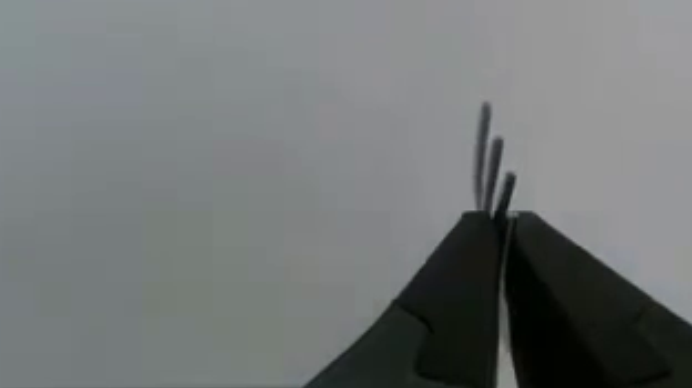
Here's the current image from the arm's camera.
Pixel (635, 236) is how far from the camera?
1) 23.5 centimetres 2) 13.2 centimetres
1
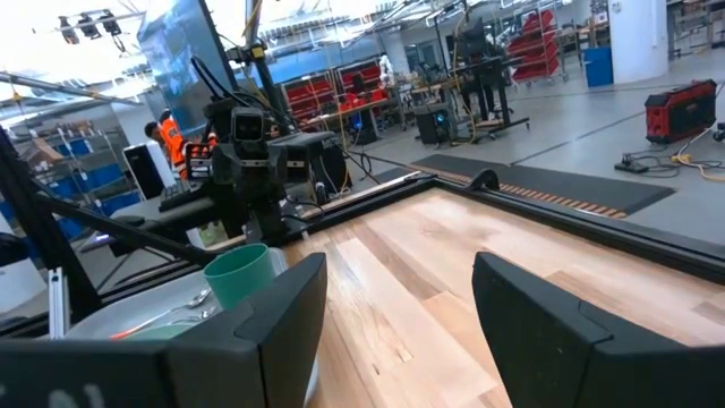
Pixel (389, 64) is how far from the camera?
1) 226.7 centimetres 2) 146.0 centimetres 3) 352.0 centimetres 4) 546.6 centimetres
4
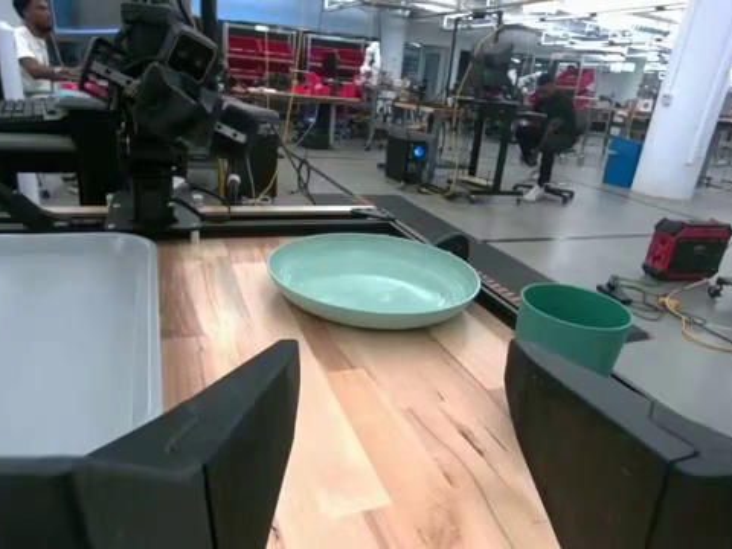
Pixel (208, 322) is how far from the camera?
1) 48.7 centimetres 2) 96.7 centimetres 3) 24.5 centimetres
1
